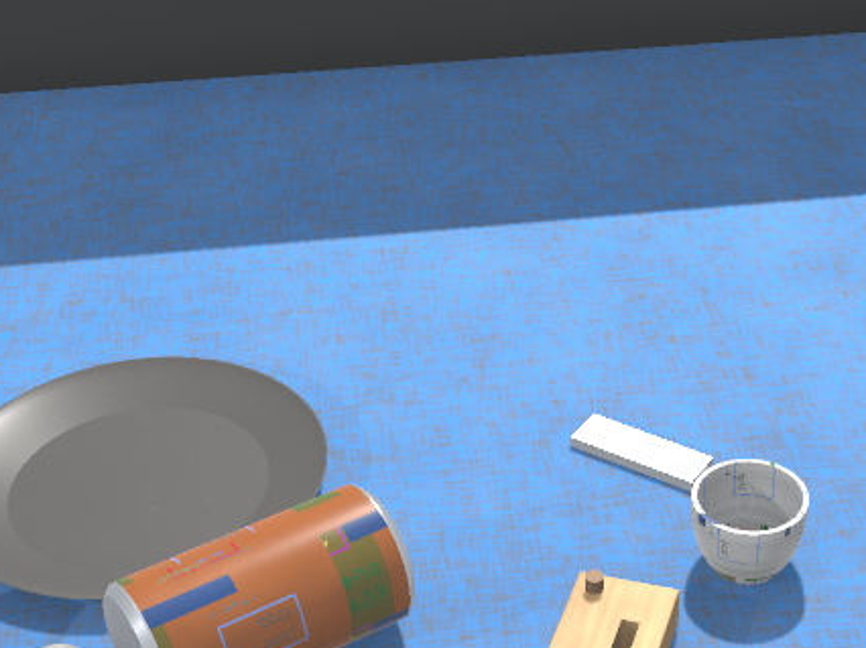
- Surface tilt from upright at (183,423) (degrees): 90
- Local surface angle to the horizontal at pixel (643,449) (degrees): 1
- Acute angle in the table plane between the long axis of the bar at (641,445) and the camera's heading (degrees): 52
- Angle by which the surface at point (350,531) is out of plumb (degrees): 67
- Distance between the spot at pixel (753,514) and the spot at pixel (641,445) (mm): 81
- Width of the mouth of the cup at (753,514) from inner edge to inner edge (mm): 49
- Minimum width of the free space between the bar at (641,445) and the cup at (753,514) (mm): 34
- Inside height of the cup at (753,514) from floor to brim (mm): 32
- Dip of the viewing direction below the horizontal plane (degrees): 35
